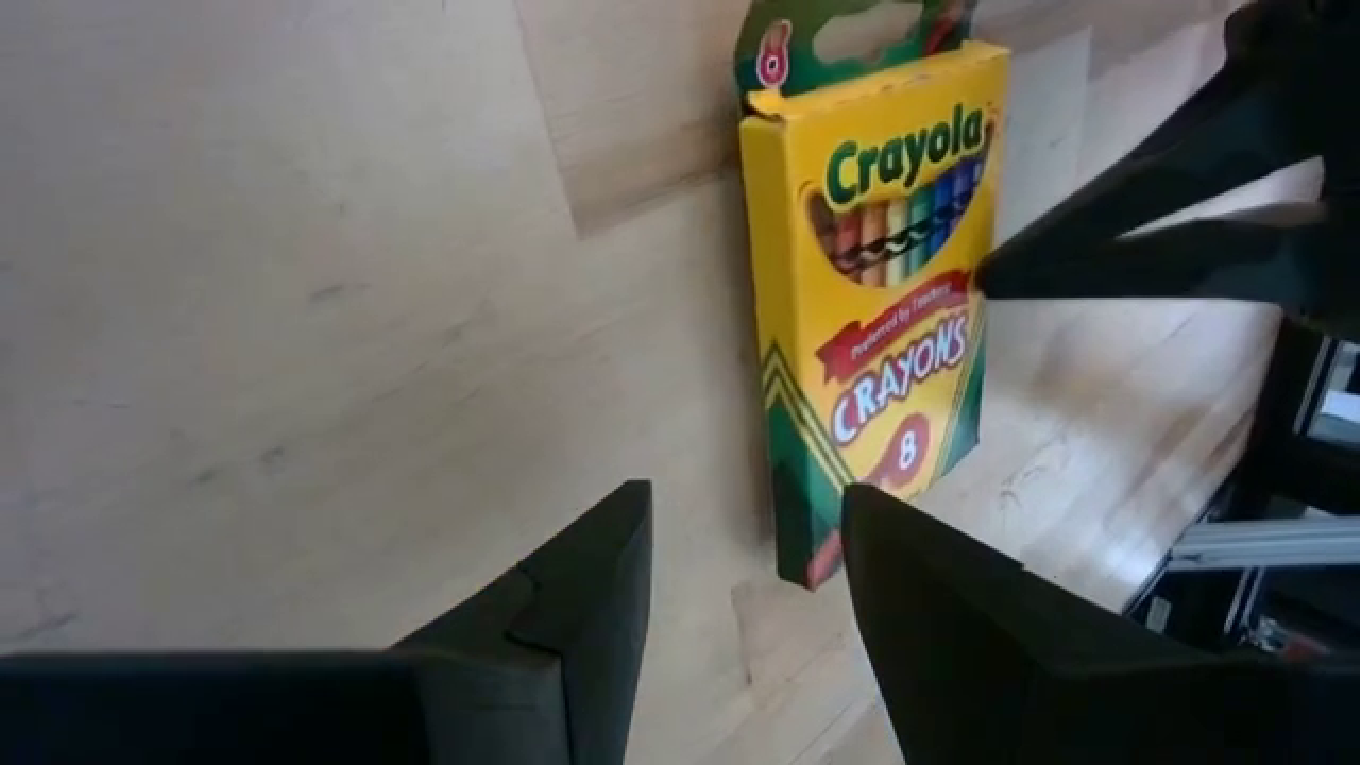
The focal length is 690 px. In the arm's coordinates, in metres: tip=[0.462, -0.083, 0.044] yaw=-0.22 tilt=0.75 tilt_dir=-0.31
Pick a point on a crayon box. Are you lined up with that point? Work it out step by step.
Crayon box: pixel (872, 137)
Where the gripper would land if it went straight down: (657, 458)
Gap right in the image ≈ 0.038 m
Gap up in the image ≈ 0.054 m
Image right, in the arm's axes = (cos(yaw), sin(yaw)) = (cos(-0.22), sin(-0.22)) = (0.976, -0.218)
Image up, in the arm's axes = (-sin(yaw), cos(yaw)) = (0.218, 0.976)
Move = gap right × image right + gap up × image up = 0.038 × (0.976, -0.218) + 0.054 × (0.218, 0.976) = (0.049, 0.044) m
Target = tip + move = (0.462, -0.083) + (0.049, 0.044) = (0.511, -0.039) m
Length of the move = √(0.049² + 0.044²) = 0.066 m
Lined up (within 0.02 m)? 0.066 ≥ 0.02, so no
